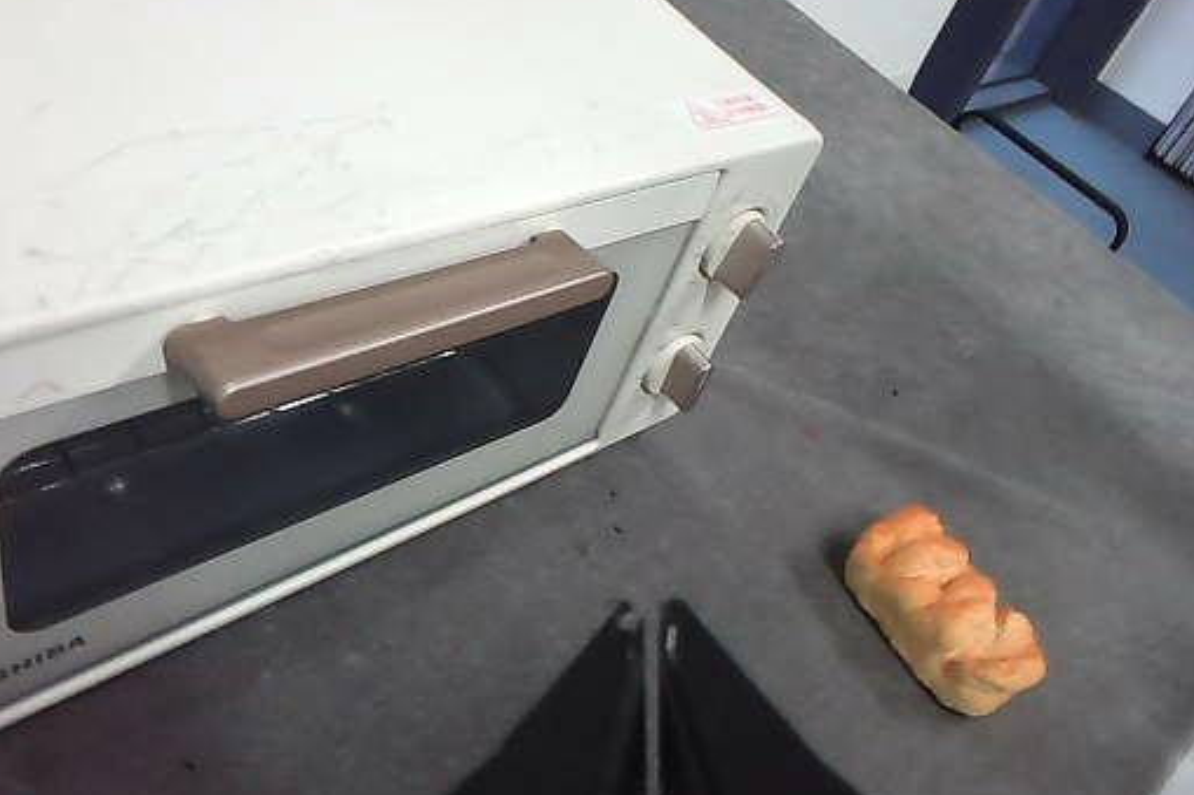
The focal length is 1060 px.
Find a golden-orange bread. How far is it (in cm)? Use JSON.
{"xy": [946, 606], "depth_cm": 50.7}
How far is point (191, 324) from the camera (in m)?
0.27
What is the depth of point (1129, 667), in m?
0.58
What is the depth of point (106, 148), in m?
0.28
